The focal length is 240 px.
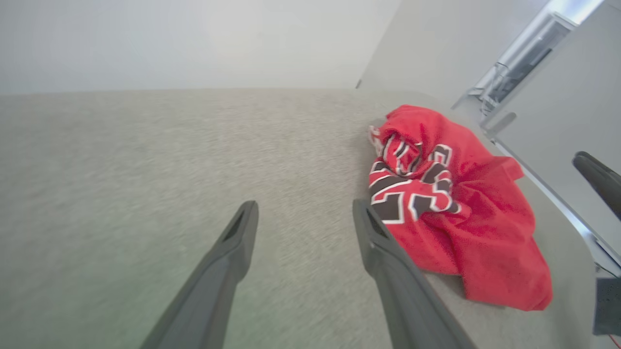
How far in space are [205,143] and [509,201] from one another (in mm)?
298

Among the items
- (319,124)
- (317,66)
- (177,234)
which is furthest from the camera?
(317,66)

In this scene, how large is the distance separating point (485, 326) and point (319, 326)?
0.164 meters

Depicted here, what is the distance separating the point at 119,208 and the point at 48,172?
2.49 inches

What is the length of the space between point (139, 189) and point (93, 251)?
0.051m

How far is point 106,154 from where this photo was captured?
0.191 m

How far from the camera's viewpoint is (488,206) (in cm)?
21.6

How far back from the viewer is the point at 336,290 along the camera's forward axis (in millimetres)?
175

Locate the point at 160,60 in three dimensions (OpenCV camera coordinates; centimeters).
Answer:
(-20.2, -14.9, 32.2)

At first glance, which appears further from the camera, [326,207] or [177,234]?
[326,207]

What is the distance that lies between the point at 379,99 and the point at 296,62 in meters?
0.169

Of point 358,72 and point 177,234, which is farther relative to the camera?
point 358,72

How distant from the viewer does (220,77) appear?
0.388m

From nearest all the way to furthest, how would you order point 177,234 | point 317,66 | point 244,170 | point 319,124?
point 177,234 < point 244,170 < point 319,124 < point 317,66

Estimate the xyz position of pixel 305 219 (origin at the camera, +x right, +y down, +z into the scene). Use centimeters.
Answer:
(-0.2, 4.4, 20.5)

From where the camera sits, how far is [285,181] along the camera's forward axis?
0.746 feet

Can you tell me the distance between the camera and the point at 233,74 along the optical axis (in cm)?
39.7

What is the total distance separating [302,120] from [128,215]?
0.211 m

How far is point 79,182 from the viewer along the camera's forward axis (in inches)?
6.60

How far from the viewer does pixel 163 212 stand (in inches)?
6.75

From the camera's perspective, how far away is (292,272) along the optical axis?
0.565 ft

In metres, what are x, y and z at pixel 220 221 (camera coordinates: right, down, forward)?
(-0.066, 0.040, 0.180)
